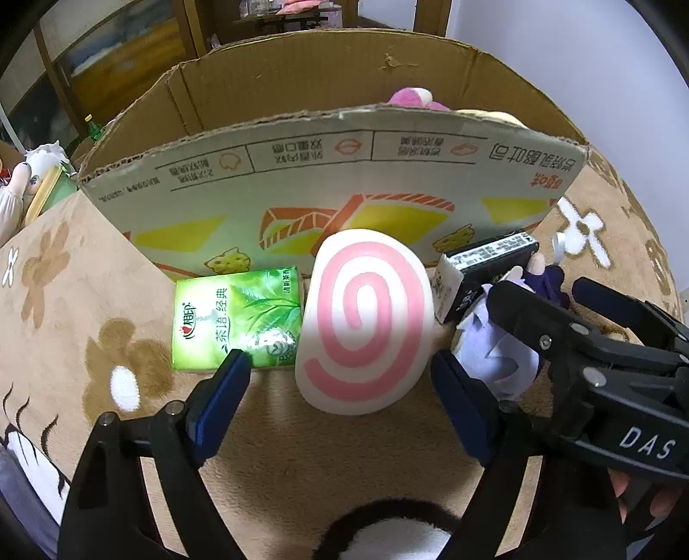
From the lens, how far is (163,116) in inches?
4.83

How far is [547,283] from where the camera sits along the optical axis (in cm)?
12.2

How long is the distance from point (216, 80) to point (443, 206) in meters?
0.190

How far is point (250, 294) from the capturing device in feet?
0.422

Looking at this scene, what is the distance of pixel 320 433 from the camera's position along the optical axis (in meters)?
0.126

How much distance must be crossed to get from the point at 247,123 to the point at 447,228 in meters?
0.105

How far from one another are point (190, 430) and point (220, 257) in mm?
91

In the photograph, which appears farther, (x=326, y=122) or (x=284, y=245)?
(x=284, y=245)

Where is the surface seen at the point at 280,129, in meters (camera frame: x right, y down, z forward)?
(-0.018, -0.045, 0.069)

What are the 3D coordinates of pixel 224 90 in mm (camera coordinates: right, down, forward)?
(-92, -151, 155)

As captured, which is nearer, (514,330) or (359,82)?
(514,330)

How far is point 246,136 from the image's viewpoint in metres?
0.069

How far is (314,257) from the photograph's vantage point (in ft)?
0.465

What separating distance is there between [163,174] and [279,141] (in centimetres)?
4.4

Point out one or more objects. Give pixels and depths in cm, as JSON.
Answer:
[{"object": "green tissue pack", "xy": [234, 316], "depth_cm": 12.3}, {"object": "pink-swirl cushion", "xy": [366, 323], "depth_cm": 9.9}, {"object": "cardboard box", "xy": [327, 172], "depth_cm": 8.8}]

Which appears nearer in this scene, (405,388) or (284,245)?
(405,388)

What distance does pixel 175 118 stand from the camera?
0.137 metres

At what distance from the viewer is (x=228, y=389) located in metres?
0.087
